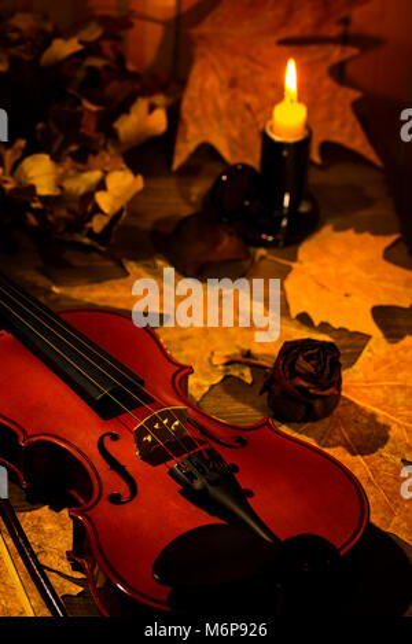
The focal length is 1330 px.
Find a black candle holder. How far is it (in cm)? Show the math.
Position in the image: (283, 192)
Endpoints: (279, 246), (287, 142)
Size in pixels = sqrt((287 - 279)^2 + (246 - 142)^2) = 104 px
Actual size: about 8.6 cm
Depth = focal length * actual size / size in pixels = 1330 * 8.6 / 104 = 110.0 cm
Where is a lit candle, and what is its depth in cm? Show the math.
Position in the image: (290, 110)
Endpoints: (287, 140), (291, 58)
Size in pixels = sqrt((291 - 287)^2 + (140 - 58)^2) = 82 px
Actual size: about 6.7 cm
Depth = focal length * actual size / size in pixels = 1330 * 6.7 / 82 = 108.7 cm
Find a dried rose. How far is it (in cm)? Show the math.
Position in the image: (304, 381)
Endpoints: (284, 419), (324, 342)
Size in pixels = sqrt((324 - 284)^2 + (419 - 342)^2) = 87 px
Actual size: about 6.0 cm
Depth = focal length * actual size / size in pixels = 1330 * 6.0 / 87 = 91.7 cm
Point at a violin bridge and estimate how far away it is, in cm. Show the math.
Position in the image: (164, 435)
Endpoints: (138, 455), (186, 416)
Size in pixels = sqrt((186 - 138)^2 + (455 - 416)^2) = 62 px
Actual size: about 4.0 cm
Depth = focal length * actual size / size in pixels = 1330 * 4.0 / 62 = 85.8 cm
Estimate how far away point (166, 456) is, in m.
0.85
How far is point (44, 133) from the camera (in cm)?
109.6
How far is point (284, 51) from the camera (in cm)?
115.7
